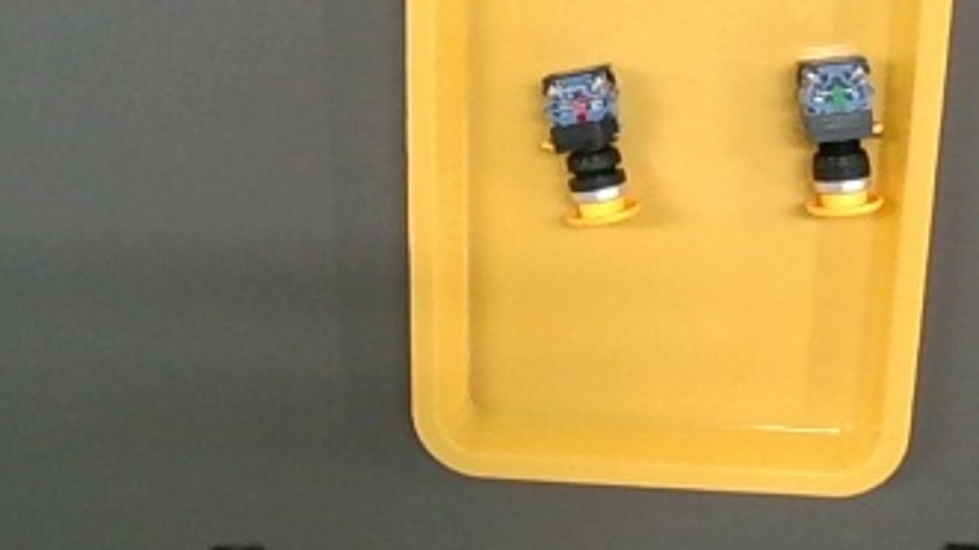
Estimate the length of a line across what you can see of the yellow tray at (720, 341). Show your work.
Physical size ≈ 26.4 cm
Opposite edges: (410, 151), (933, 179)
Apparent size = √((933 − 410)² + (179 − 151)²) = 524 px
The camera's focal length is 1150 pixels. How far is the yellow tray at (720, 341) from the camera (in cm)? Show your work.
Depth = focal length × physical size ÷ apparent size = 1150 × 26.4 ÷ 524 = 57.9 cm
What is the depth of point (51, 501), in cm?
66.5
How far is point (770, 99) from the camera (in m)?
0.592
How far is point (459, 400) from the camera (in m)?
0.629
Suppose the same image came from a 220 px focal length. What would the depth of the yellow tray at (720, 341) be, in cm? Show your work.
Depth = focal length × physical size ÷ apparent size = 220 × 26.4 ÷ 524 = 11.1 cm
